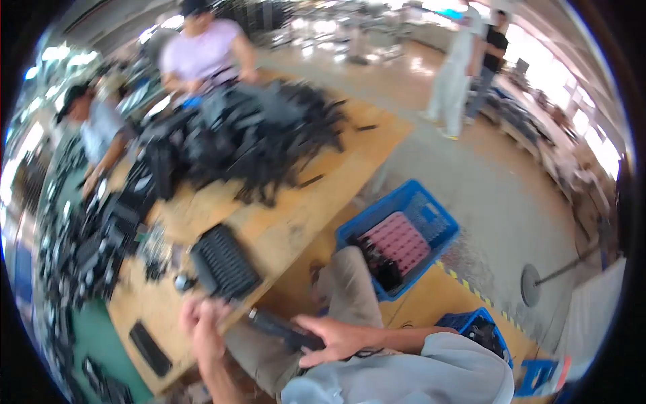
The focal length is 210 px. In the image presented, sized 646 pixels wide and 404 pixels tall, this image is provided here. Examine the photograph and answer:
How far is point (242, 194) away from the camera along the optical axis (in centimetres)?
52.7

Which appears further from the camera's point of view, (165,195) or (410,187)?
(410,187)

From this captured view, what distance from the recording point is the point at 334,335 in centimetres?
29.8

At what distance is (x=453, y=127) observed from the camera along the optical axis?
5.405ft

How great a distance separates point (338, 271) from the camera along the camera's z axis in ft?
2.272

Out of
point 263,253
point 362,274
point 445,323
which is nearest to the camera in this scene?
point 263,253

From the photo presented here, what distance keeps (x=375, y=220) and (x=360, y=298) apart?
616mm

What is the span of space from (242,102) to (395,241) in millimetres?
1098

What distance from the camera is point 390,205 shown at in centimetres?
111.6

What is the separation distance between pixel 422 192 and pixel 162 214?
122.9cm

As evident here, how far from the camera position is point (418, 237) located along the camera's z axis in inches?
47.58

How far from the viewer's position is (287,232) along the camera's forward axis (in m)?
0.474

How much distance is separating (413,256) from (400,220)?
0.256 metres

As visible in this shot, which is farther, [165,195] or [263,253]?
[165,195]

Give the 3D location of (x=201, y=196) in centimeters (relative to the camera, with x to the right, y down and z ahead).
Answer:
(-32.7, -2.6, 51.7)

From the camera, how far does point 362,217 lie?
1011 millimetres

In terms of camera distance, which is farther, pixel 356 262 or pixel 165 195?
pixel 356 262

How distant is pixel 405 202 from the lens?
3.908ft

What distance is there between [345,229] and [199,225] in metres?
0.693

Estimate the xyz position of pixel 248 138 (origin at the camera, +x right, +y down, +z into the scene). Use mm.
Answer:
(-172, -168, 476)

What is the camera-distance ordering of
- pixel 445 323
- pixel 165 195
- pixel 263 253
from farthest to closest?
pixel 445 323
pixel 165 195
pixel 263 253

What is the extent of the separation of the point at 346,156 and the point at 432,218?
804mm

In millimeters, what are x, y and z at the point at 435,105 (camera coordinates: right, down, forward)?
(1149, -975, 1600)
